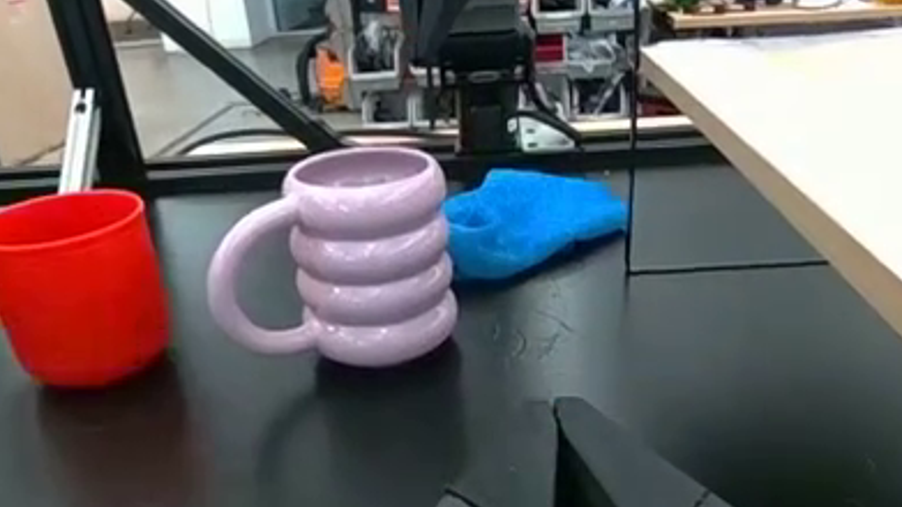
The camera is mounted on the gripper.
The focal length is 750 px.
Question: If x-coordinates increased from the right edge toward the left edge, would the red mug at (54, 254) have a lower x-coordinate than the lilac mug at (358, 206)?
Answer: No.

Question: If the lilac mug at (358, 206) were moved slightly rightward in the frame, would it get farther from the red mug at (54, 254) in the image?
Answer: Yes.

